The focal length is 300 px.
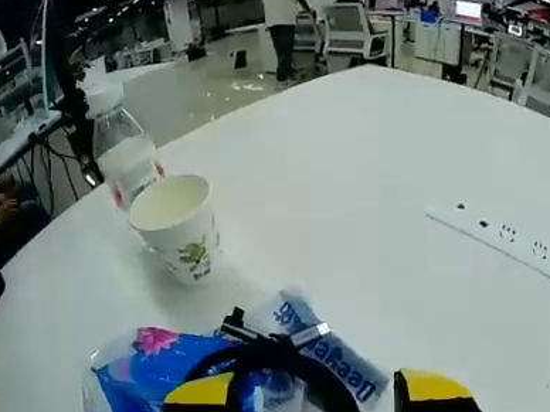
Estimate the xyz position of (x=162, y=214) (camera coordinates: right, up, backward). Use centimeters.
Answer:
(-9.4, -0.5, -23.8)

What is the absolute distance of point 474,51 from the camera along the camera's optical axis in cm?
294.9

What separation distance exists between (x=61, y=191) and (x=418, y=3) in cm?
544.8

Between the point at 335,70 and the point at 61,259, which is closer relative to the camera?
the point at 61,259

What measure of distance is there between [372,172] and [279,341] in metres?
0.261

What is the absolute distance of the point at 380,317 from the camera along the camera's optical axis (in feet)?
0.658

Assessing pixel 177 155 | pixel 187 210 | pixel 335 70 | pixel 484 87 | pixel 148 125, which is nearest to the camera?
pixel 187 210

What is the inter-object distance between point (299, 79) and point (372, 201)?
11.257 feet

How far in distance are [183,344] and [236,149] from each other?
0.327 metres

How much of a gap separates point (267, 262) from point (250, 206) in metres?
0.090

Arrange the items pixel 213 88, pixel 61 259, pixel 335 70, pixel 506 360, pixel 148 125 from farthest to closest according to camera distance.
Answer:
1. pixel 213 88
2. pixel 335 70
3. pixel 148 125
4. pixel 61 259
5. pixel 506 360

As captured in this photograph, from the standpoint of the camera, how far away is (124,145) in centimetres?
23.2

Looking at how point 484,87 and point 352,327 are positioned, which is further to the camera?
point 484,87

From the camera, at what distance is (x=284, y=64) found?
11.073ft

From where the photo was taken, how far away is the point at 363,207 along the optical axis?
0.304 metres

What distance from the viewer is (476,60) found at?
9.756 ft

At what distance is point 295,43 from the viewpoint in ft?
10.592

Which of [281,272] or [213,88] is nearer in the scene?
[281,272]

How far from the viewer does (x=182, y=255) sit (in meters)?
0.219

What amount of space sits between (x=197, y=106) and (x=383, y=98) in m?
3.018

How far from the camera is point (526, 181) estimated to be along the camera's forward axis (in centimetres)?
30.5

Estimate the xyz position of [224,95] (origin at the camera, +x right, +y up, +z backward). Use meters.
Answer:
(-0.620, 1.325, -3.381)

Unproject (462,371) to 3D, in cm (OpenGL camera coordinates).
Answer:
(12.7, -11.1, -15.1)
